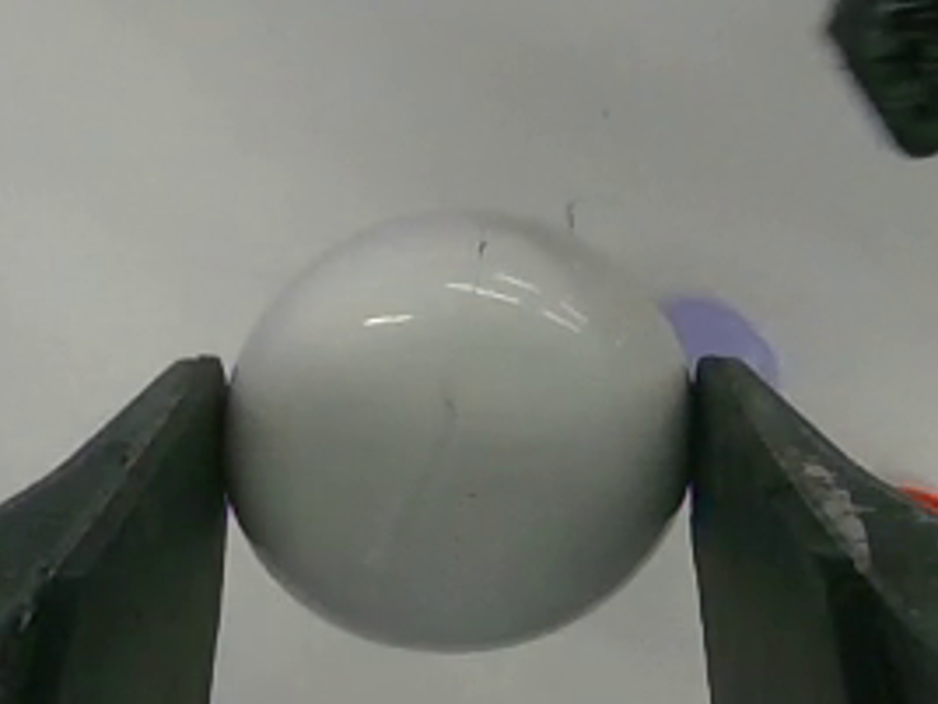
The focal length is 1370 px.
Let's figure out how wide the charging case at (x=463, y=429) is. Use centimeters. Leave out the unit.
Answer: 5
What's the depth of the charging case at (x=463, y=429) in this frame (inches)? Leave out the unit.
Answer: 5
